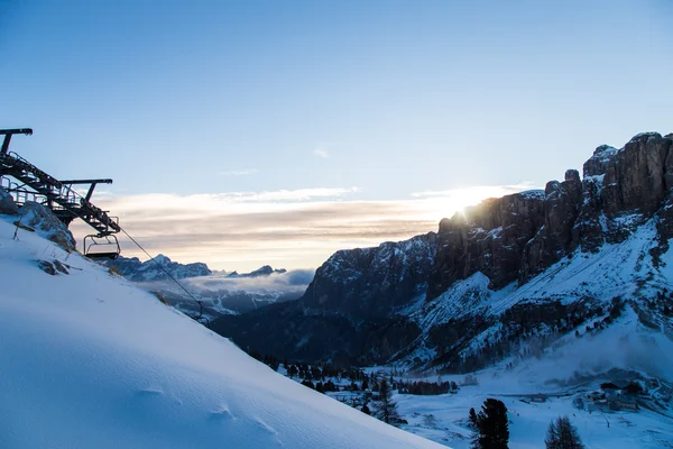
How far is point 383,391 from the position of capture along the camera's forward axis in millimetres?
58656

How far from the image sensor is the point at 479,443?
169 ft

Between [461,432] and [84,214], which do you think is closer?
[84,214]

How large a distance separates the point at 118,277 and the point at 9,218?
600cm

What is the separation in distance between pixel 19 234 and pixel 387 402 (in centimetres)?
4730

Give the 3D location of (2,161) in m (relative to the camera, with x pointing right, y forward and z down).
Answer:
(-15.63, 22.72, -2.97)

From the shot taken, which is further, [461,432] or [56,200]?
[461,432]

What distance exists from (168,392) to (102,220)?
2276cm

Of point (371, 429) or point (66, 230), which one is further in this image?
point (66, 230)

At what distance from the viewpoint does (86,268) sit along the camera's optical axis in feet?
60.8

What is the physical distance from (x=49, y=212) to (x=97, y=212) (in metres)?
3.99

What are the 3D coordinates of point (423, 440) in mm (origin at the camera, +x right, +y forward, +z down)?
(2421, 13508, 6012)

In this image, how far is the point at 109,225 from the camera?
29062mm

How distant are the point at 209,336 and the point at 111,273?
697 cm

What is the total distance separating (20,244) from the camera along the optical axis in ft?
53.2

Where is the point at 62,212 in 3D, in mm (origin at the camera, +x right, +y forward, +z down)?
(-15599, 27594, -670)

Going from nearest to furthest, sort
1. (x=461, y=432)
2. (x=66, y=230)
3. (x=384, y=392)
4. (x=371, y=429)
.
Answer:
(x=371, y=429), (x=66, y=230), (x=384, y=392), (x=461, y=432)

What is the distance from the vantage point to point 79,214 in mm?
27594

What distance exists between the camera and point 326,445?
29.5 feet

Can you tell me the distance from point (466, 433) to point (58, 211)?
67652 mm

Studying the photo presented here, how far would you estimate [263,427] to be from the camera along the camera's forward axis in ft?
28.9

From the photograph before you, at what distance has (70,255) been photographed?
1988 centimetres

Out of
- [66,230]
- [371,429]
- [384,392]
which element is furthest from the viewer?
[384,392]
